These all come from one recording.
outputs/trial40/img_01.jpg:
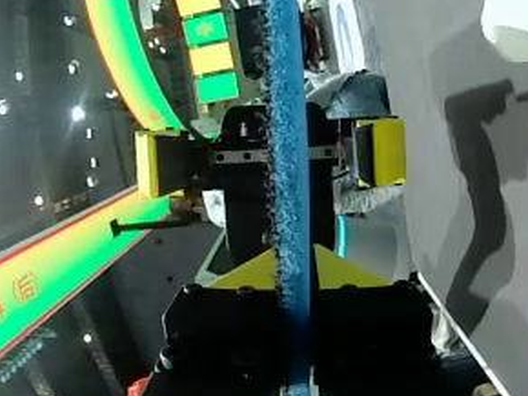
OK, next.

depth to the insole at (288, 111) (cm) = 8
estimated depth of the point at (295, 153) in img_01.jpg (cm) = 8
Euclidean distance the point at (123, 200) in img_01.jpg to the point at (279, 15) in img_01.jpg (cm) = 803
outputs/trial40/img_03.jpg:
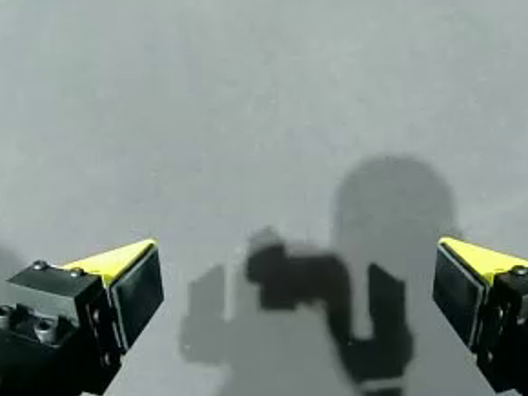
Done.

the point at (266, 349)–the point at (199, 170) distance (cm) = 12
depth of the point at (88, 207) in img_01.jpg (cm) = 683
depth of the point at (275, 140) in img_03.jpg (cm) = 24
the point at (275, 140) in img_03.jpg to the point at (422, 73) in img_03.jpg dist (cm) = 11
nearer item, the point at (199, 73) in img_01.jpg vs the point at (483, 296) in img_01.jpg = point at (483, 296) in img_01.jpg
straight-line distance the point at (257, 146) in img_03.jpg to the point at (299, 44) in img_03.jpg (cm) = 8
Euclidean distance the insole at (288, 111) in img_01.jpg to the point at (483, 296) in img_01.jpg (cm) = 51
